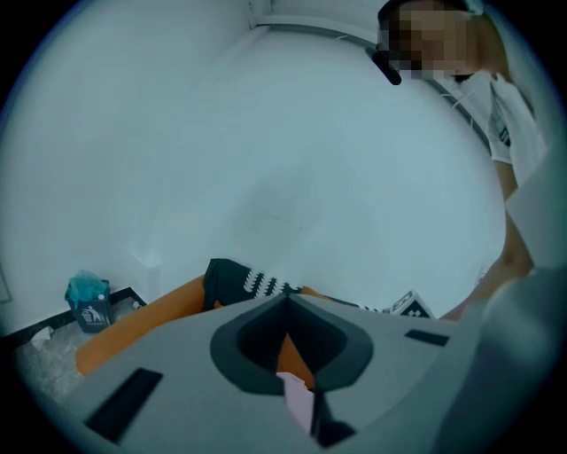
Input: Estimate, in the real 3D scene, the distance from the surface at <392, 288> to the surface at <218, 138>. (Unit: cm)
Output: 128.7 cm.
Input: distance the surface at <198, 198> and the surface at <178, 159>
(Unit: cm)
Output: 32.2 cm.
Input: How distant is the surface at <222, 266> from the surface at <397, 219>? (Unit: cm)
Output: 93.5 cm.
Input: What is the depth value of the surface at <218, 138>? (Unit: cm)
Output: 63.5 cm.
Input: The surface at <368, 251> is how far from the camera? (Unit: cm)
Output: 60.1 cm.
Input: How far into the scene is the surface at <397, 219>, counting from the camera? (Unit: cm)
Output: 59.0 cm.
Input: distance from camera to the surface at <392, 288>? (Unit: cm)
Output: 58.2 cm.
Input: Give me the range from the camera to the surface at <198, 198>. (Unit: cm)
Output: 66.0 cm.
